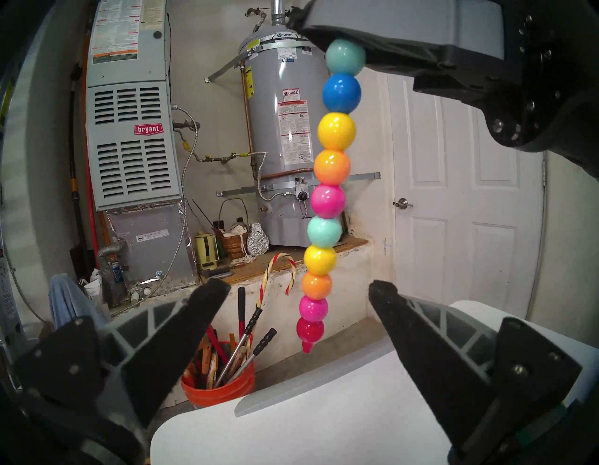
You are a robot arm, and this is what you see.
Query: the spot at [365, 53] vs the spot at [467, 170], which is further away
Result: spot at [467, 170]
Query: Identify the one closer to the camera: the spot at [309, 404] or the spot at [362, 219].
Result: spot at [309, 404]
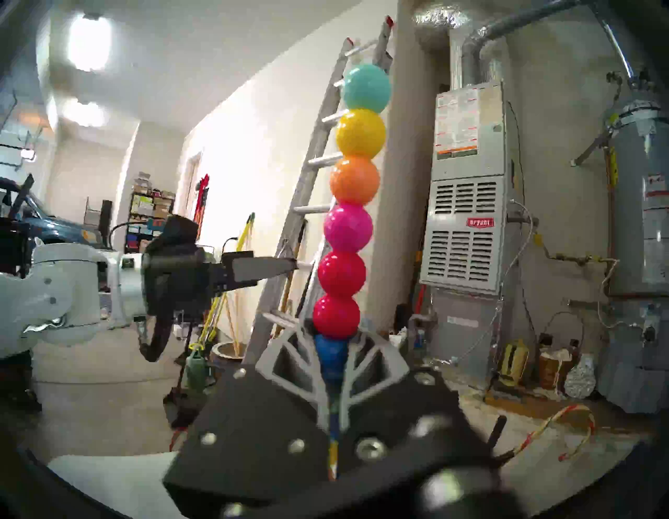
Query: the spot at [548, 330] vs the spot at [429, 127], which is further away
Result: spot at [429, 127]
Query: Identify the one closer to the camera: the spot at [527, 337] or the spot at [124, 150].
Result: spot at [527, 337]
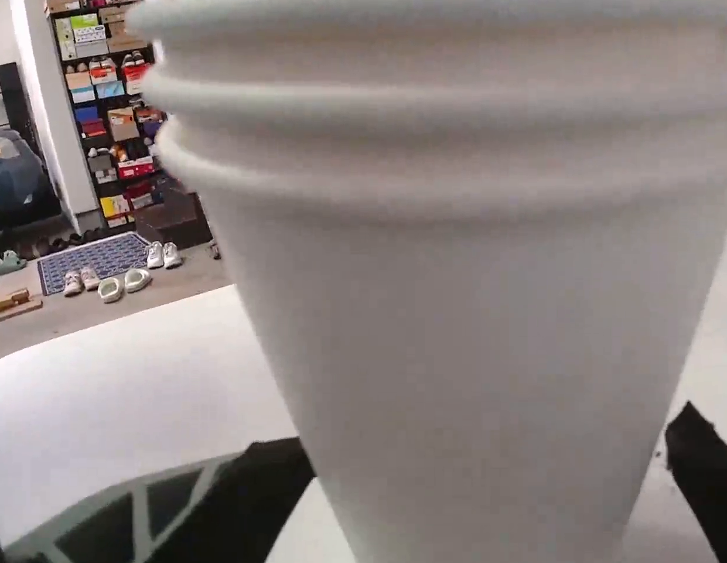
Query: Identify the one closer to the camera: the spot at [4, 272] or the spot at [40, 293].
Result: spot at [40, 293]
